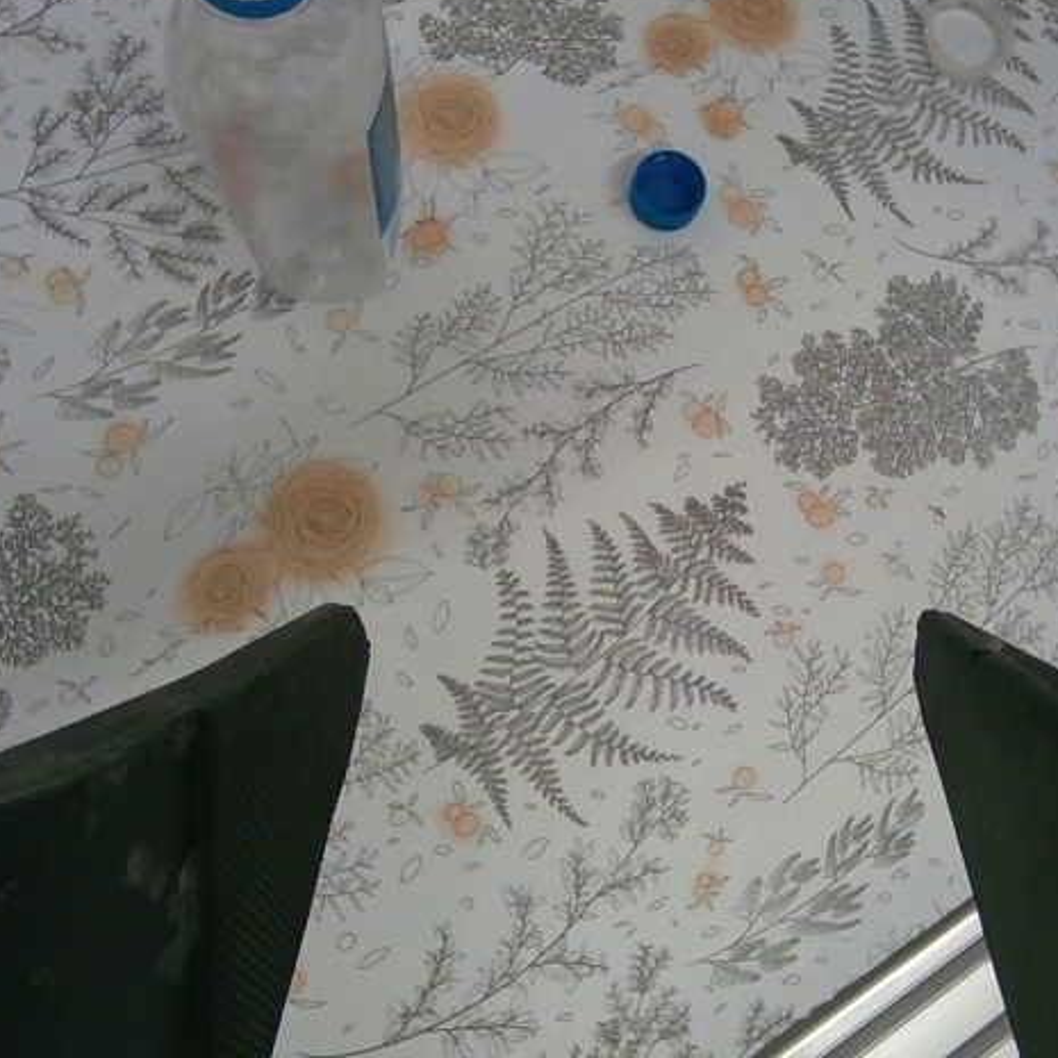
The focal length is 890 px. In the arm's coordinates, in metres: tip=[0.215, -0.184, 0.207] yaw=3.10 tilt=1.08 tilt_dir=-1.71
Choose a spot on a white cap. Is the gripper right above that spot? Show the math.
White cap: pixel (961, 30)
Spot straight below the gripper: (549, 664)
Offset right in the picture ≈ 0.184 m
Offset up in the picture ≈ 0.294 m
Picture right, in the arm's axes = (cos(yaw), sin(yaw)) = (cos(3.10), sin(3.10)) = (-0.999, 0.042)
Picture up, in the arm's axes = (-sin(yaw), cos(yaw)) = (-0.042, -0.999)
Move = offset right × picture right + offset up × picture up = 0.184 × (-0.999, 0.042) + 0.294 × (-0.042, -0.999) = (-0.196, -0.286) m
Goal = tip + move = (0.215, -0.184) + (-0.196, -0.286) = (0.019, -0.470) m
Length of the move = √((-0.196)² + (-0.286)²) = 0.347 m
Lined up (within 0.02 m)? 0.347 ≥ 0.02, so no
